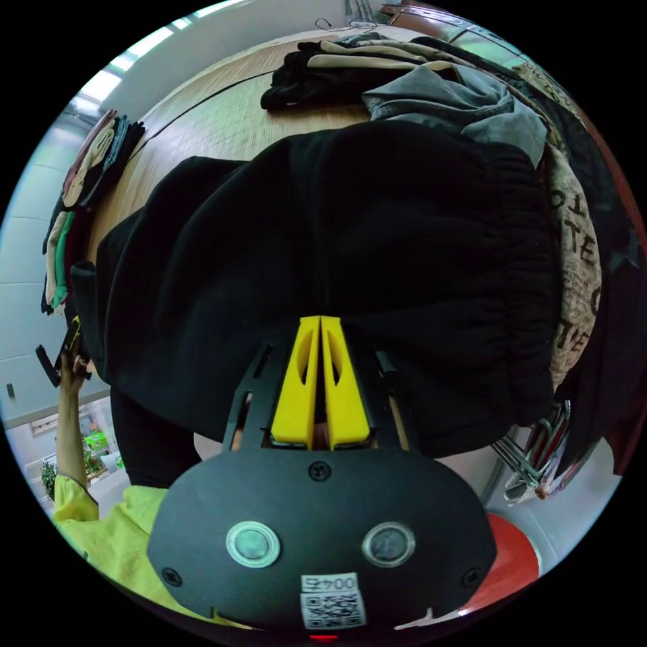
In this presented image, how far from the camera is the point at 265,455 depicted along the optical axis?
4.8 centimetres

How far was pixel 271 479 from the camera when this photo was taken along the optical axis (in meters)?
0.042

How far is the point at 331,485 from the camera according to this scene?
0.042m

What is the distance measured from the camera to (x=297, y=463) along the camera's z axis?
4.7 centimetres

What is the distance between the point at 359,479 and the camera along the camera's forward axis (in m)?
0.043

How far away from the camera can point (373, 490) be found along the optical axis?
0.040 meters

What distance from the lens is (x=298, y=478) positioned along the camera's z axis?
0.043m
